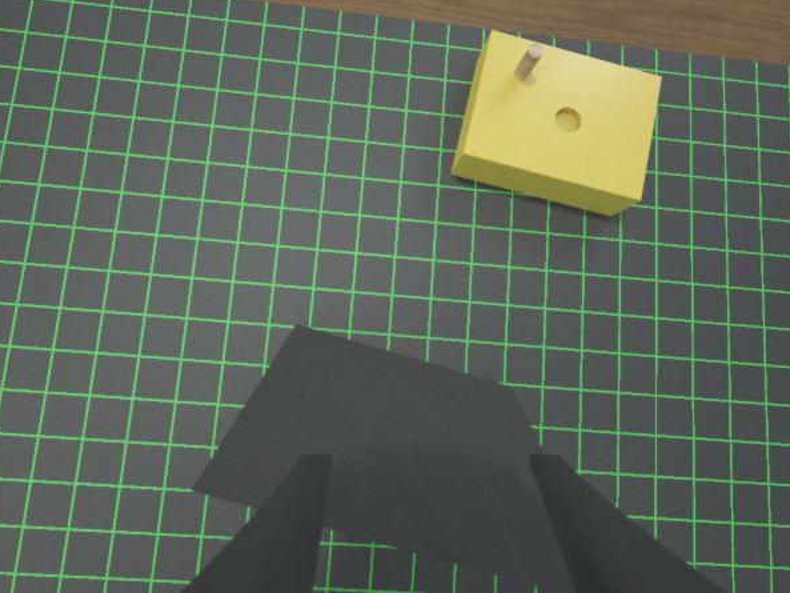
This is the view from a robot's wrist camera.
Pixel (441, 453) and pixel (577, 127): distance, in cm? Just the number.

17.4

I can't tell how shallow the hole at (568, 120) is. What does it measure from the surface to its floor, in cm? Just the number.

0.5

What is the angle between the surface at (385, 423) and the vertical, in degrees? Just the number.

21

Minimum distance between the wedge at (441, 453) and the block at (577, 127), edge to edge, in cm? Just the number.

9.8

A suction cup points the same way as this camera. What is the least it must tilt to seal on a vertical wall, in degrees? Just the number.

82

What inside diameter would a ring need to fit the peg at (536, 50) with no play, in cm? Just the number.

0.7

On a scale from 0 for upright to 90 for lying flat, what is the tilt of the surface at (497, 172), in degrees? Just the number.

0

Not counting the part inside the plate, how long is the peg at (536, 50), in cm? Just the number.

2.1

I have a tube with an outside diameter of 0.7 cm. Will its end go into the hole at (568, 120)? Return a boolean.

true

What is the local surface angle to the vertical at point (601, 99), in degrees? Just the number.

90

